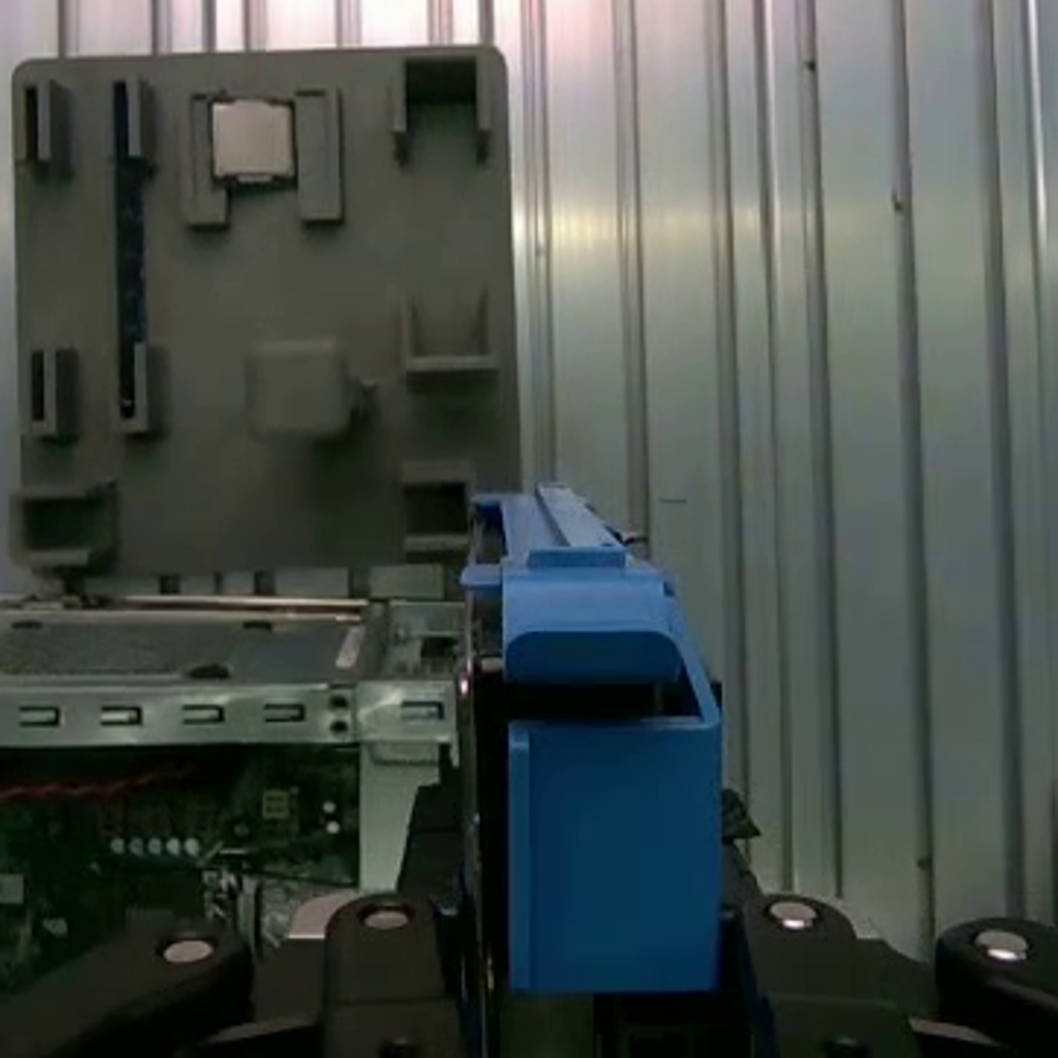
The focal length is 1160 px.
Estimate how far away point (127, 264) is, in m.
0.471
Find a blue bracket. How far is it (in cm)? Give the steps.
Location: (612, 802)
Opposite edges: (510, 750), (720, 727)
Apparent size = √((720 − 510)² + (750 − 727)²) = 211 px
Physical size ≈ 2.1 cm
Depth = focal length × physical size / apparent size = 1160 × 2.1 / 211 = 11.5 cm
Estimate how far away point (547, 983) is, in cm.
11.2
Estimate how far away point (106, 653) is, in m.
0.355
